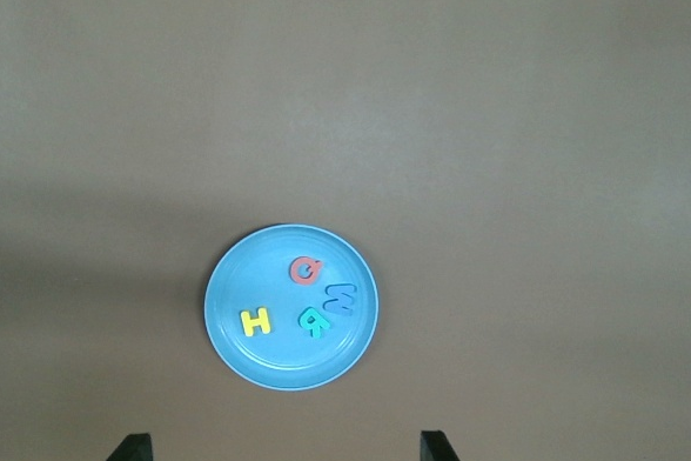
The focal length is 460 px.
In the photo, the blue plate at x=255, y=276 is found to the left of the gripper.
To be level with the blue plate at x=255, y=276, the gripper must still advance 14.3 inches.
